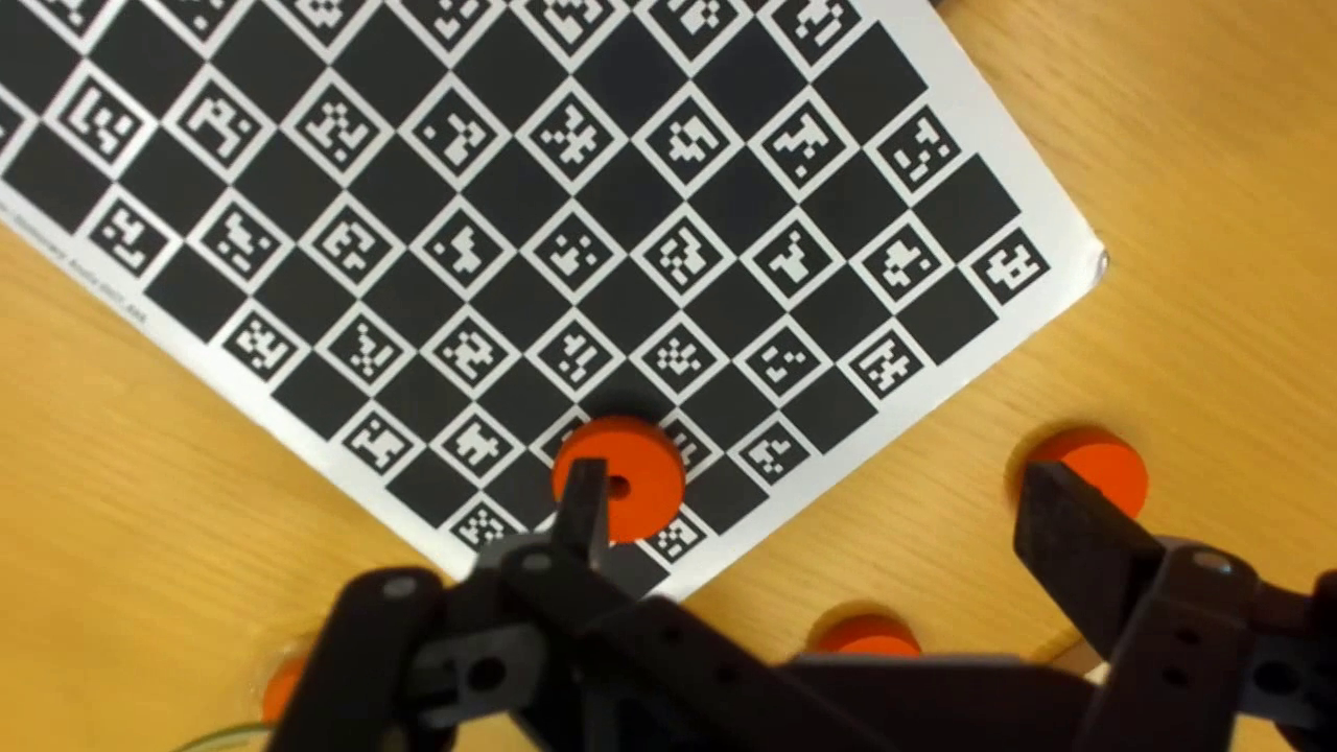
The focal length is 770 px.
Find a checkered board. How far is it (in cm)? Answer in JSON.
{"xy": [481, 222], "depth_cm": 19.5}
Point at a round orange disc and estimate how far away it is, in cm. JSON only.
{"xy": [874, 635], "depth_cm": 24.8}
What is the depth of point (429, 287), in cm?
20.1
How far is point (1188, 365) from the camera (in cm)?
23.1
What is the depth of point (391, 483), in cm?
22.3
